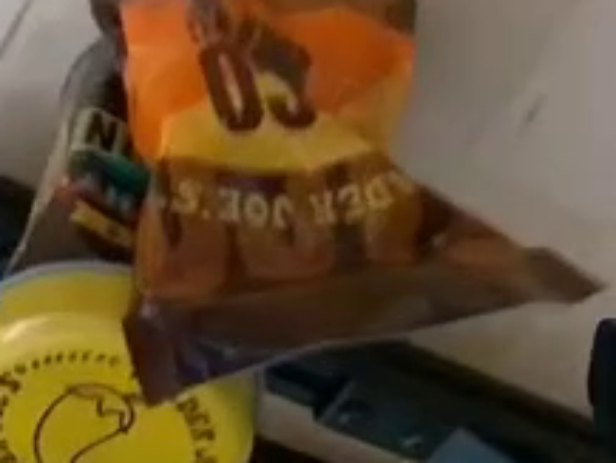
the yellow-lidded jar at (80, 424) range from camera: 13.6 centimetres
point (200, 438) camera range: 13.8 centimetres
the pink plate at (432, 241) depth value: not in view
